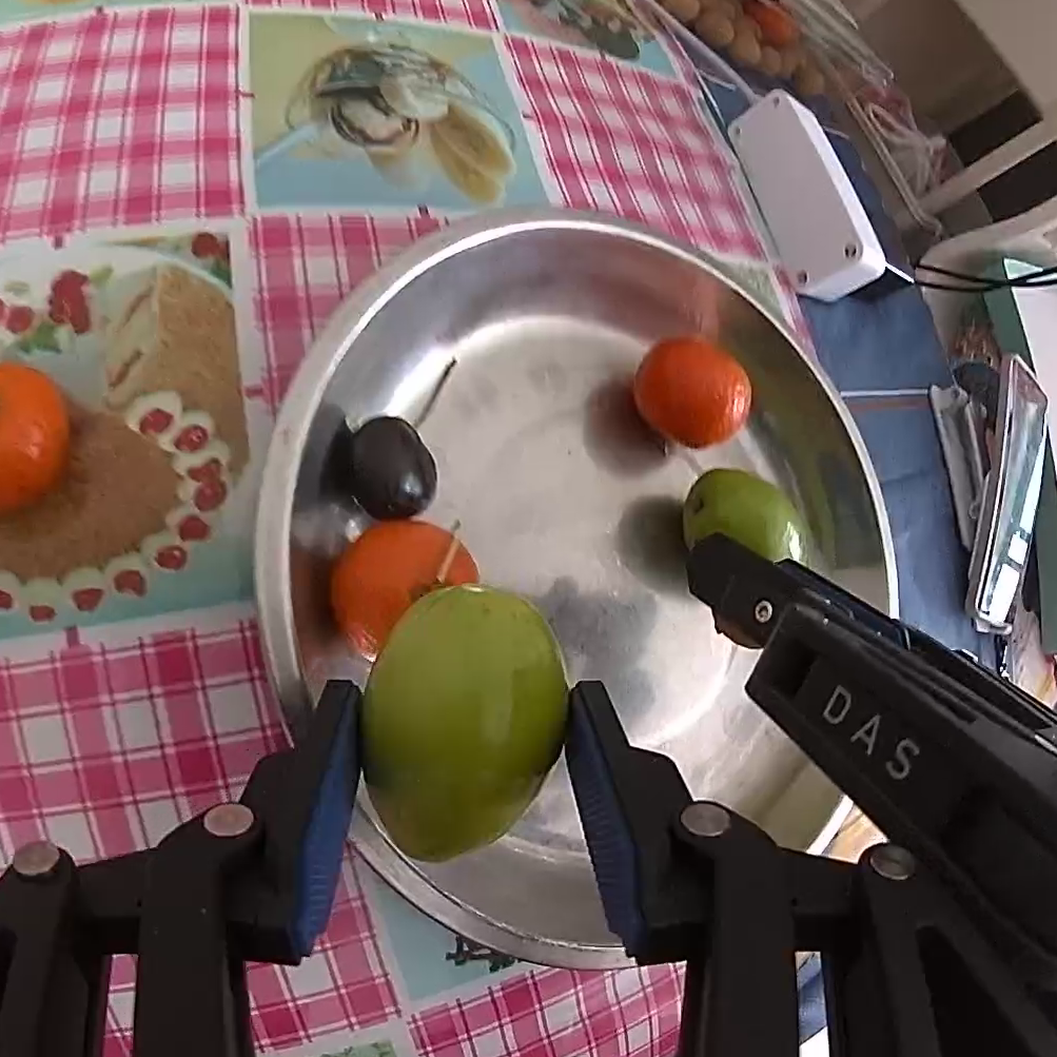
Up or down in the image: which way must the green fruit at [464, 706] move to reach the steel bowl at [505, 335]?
Up

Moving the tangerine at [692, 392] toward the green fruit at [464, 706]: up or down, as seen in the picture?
Down

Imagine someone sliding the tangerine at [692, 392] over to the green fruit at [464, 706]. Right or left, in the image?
Left

